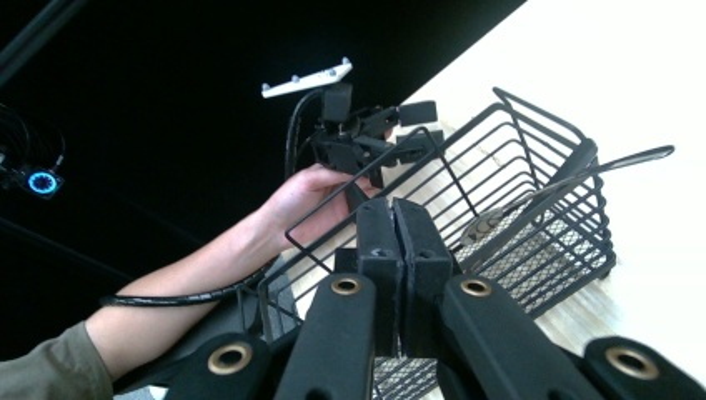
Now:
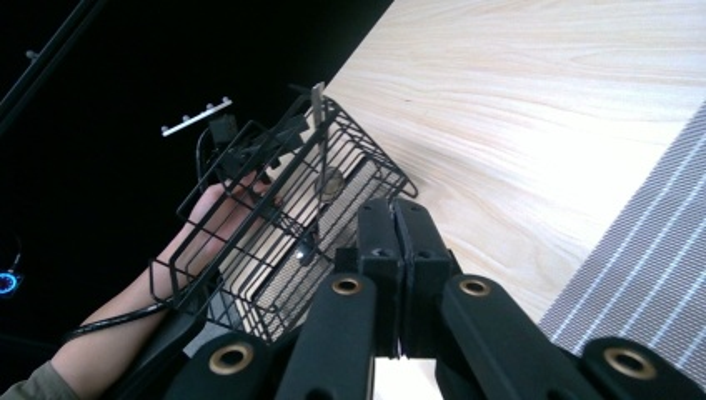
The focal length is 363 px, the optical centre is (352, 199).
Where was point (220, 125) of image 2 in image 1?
[337, 101]
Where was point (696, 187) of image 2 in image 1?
out of view
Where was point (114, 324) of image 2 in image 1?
[159, 305]
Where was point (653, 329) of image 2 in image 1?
out of view
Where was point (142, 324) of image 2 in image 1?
[190, 310]
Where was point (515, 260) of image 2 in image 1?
out of view
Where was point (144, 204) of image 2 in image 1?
[192, 132]
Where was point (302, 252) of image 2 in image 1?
hidden
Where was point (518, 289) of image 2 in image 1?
out of view
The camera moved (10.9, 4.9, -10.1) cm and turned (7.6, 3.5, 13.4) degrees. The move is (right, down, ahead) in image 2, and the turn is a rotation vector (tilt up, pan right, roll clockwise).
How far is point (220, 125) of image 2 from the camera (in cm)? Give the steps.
In image 1: (337, 101)
Lens distortion: small
Corrected for the turn = (337, 101) rotated by (-7.6, -3.5, -13.4) degrees = (299, 159)
Parallax in x = 299 - 220 = 79 px
Pixels from centre = 299 - 352 = -53 px
Depth = (focal length × move right - pixels from centre × move ahead) / parallax = (363 × 10.9 - (-53) × (-10.1)) / 79 = (3956.7 - 535.3) / 79 = 3421.4 / 79 = 43.3 cm
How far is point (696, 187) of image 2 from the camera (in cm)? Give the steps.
In image 1: out of view, so can't triangulate
Estimated depth ≈ 21.4 cm
